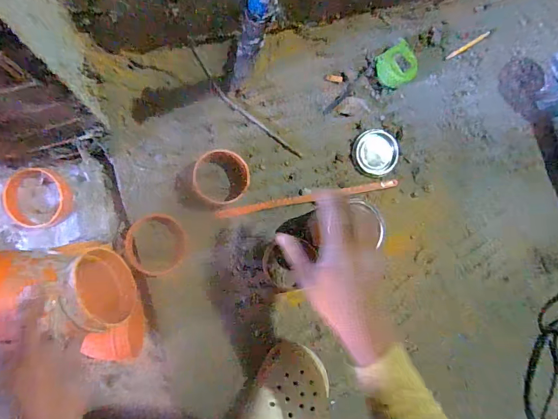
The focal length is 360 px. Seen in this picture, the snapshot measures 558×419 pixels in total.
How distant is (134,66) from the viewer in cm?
53.2

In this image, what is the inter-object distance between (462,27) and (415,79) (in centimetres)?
14.9

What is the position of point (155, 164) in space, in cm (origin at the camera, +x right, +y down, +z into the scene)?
(-19.5, -7.1, 54.9)

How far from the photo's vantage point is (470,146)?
66.7cm

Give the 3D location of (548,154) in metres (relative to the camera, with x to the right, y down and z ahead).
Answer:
(0.481, -0.099, 0.668)

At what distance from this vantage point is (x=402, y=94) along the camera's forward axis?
628 mm

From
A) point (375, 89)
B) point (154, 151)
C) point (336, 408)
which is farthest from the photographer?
point (375, 89)

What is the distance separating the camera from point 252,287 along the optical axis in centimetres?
56.7

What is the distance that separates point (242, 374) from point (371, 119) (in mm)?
463

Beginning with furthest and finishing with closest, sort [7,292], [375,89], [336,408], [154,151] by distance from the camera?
1. [375,89]
2. [154,151]
3. [336,408]
4. [7,292]

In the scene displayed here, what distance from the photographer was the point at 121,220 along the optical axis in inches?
22.08

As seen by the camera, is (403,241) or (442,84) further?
(442,84)

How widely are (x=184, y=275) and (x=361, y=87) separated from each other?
42.9 cm

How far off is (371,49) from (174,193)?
41.6 cm

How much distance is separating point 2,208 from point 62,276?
28.1 centimetres

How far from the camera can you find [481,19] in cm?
68.0

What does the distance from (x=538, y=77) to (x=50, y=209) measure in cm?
84.5

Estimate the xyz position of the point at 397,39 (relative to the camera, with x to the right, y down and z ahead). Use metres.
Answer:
(0.203, -0.294, 0.630)

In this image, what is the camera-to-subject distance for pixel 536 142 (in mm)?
673

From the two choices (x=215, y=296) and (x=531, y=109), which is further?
(x=531, y=109)

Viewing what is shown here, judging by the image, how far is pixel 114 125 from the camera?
52.4cm

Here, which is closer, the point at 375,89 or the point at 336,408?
the point at 336,408

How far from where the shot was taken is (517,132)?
2.241ft
